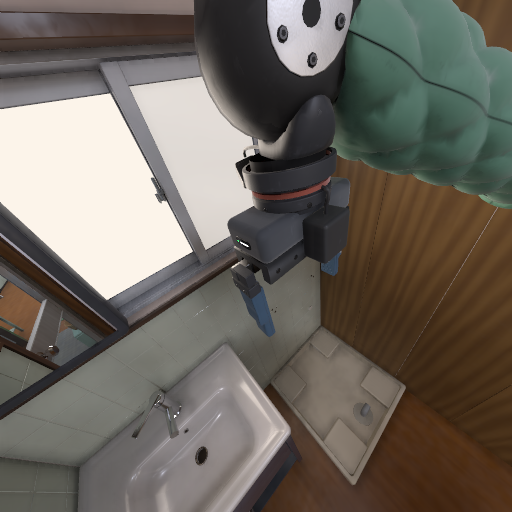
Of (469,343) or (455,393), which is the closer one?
(469,343)

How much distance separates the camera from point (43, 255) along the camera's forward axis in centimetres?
37.0

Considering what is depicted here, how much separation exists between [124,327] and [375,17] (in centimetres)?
68.7

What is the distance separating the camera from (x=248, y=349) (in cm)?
103.9

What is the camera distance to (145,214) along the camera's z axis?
0.568 meters

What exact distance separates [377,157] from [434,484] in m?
1.633

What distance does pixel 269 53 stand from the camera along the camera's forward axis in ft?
0.251

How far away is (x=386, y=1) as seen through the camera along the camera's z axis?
3.10 inches

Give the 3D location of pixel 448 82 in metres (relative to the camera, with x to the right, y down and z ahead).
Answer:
(0.105, -0.095, 0.100)

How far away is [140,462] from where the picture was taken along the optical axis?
61.1 cm

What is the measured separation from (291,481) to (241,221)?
154.9 centimetres

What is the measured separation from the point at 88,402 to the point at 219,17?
35.52 inches

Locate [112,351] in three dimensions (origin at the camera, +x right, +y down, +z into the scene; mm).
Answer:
(-439, 292, 563)

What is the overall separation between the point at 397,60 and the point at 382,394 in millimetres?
1642

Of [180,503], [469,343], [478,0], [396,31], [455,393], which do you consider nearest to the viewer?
[396,31]

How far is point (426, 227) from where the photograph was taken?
0.657m

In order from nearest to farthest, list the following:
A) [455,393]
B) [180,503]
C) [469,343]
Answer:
[180,503], [469,343], [455,393]

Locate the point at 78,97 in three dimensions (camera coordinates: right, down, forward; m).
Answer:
(-0.389, -0.348, 0.404)

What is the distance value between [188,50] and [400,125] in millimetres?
596

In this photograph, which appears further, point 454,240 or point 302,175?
point 454,240

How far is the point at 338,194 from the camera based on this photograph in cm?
15.8

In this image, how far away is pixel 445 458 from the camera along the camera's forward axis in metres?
0.962
